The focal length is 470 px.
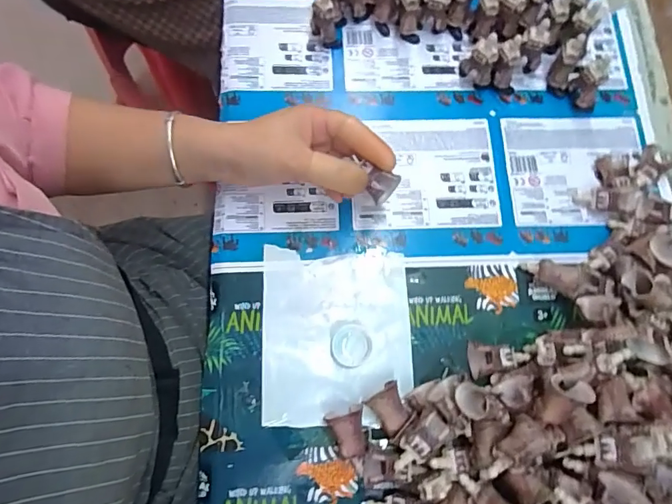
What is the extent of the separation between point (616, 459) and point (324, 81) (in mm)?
390

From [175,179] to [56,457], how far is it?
22.3 centimetres

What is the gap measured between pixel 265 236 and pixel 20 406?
0.222m

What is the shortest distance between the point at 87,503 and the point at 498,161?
1.336ft

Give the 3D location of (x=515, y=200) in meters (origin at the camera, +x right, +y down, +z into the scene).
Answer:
(0.165, -0.047, 0.430)

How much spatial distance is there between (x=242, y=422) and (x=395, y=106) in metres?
0.314

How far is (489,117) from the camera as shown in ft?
1.481

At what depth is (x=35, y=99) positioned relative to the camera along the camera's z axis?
367 mm

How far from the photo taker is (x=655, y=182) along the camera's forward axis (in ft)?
1.409

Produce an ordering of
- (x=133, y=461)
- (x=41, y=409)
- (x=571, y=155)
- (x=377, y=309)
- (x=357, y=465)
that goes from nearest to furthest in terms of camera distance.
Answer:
(x=41, y=409)
(x=133, y=461)
(x=357, y=465)
(x=377, y=309)
(x=571, y=155)

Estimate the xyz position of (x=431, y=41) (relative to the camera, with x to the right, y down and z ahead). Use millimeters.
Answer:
(96, -212, 472)

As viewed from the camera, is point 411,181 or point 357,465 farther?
point 411,181

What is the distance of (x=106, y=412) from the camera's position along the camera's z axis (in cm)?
27.1

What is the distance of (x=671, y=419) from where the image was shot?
1.075 ft

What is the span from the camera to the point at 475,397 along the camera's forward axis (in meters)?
0.346

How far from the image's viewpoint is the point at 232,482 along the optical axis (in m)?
0.354

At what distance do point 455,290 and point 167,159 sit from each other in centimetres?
26.6

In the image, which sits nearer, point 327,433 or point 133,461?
point 133,461

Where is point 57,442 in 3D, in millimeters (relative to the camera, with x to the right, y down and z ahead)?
(-147, 101, 248)

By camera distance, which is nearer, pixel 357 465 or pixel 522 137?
pixel 357 465

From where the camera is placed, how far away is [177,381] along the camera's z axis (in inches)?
16.13

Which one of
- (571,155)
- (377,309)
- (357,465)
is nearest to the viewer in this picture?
(357,465)

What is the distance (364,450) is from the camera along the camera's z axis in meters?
0.351
